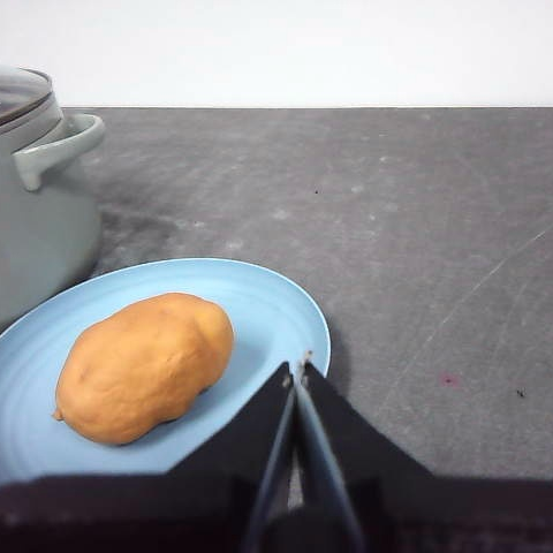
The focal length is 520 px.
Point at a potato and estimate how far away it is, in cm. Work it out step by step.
Pixel: (145, 364)
Edges: (114, 313), (169, 421)
Size in the image = sqrt((169 - 114)^2 + (421 - 313)^2) = 121 px
Real size ≈ 6.2 cm
Distance = focal length * real size / size in the image = 520 * 6.2 / 121 = 26.6 cm
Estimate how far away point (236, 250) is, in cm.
43.3
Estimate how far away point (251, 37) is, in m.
0.736
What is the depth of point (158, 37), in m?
0.768
